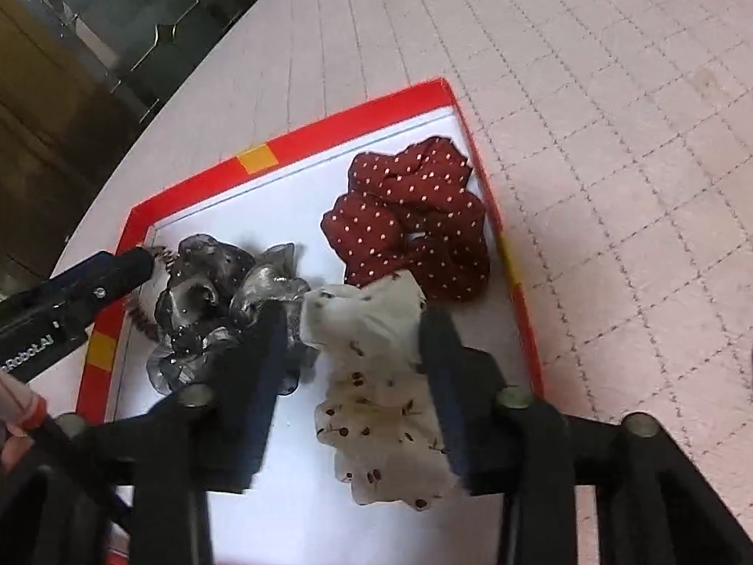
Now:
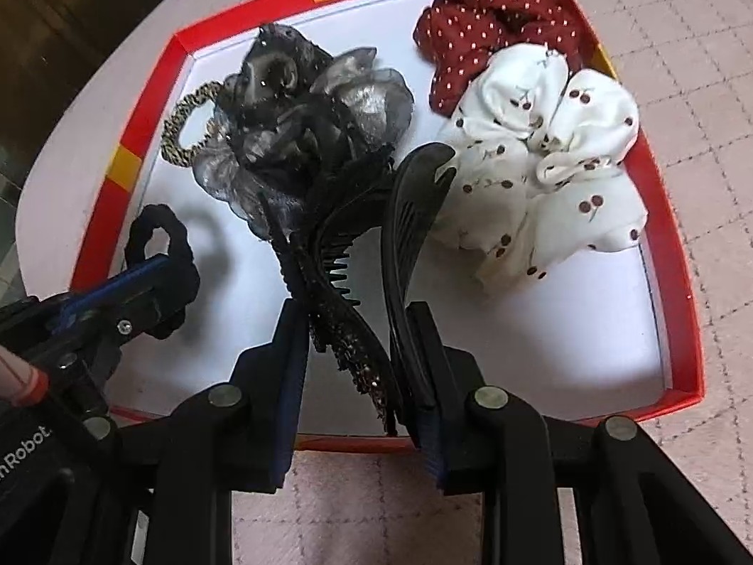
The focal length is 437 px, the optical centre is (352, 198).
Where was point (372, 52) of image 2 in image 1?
[290, 249]
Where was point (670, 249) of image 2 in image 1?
hidden
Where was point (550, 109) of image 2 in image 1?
hidden
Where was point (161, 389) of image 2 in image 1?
hidden
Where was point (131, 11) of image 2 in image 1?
[115, 135]
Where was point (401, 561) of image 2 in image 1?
out of view
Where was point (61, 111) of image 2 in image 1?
[61, 237]
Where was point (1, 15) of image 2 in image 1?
out of view
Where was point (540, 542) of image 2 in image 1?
on the gripper
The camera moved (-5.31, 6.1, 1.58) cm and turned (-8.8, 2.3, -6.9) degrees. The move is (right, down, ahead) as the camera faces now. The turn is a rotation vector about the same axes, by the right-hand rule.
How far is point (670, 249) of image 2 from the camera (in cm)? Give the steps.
In image 1: hidden, so can't triangulate
Estimated depth ~ 11.6 cm
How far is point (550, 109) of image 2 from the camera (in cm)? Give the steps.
In image 1: hidden, so can't triangulate
Estimated depth ~ 14.2 cm
